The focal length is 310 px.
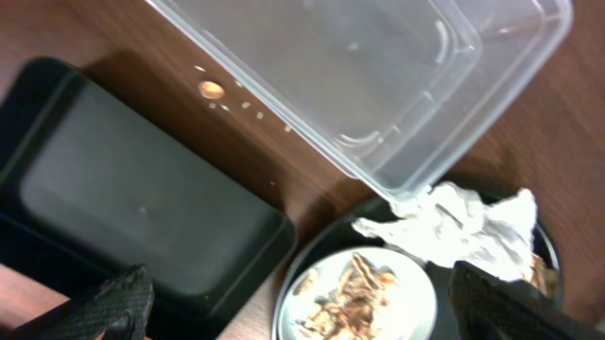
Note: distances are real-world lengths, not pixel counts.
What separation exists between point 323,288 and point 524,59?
0.291m

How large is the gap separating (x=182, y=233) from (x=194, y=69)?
16.9cm

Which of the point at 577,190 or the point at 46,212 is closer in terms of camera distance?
the point at 46,212

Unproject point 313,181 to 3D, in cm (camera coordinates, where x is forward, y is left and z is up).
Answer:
(33.0, -1.1, -1.2)

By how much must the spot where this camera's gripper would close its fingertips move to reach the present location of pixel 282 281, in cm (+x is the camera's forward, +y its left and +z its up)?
(26.0, 2.4, -9.5)

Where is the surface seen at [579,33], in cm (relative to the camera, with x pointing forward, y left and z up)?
(32.3, -29.4, 14.6)

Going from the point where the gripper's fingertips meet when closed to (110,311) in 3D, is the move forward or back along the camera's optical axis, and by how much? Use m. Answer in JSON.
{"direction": "back", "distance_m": 0.021}

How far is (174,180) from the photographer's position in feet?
1.019

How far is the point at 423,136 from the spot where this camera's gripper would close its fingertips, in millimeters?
234

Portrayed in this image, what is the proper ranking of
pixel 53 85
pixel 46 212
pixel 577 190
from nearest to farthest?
pixel 53 85
pixel 46 212
pixel 577 190

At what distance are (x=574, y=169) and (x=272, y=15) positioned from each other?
1.278ft

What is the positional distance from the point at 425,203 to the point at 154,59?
29.7cm

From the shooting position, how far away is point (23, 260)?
28.4 centimetres

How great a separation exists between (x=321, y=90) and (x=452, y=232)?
20.0cm

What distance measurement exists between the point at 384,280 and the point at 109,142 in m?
0.330

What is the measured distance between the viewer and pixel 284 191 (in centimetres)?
32.9

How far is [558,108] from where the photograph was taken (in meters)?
0.342

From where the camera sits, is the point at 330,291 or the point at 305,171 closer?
the point at 305,171

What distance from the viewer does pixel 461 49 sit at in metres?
0.307

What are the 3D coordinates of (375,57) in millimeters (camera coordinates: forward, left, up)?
(302, -71, 112)

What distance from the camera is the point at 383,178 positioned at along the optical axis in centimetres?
25.4

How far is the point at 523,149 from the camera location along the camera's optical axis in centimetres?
35.0

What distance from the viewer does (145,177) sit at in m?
0.306

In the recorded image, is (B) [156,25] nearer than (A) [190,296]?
Yes

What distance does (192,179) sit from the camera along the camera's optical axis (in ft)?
1.025

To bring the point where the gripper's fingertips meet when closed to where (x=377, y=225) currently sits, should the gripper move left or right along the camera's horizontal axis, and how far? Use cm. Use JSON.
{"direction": "right", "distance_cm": 8.1}

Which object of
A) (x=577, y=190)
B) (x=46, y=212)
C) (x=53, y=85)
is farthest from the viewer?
(x=577, y=190)
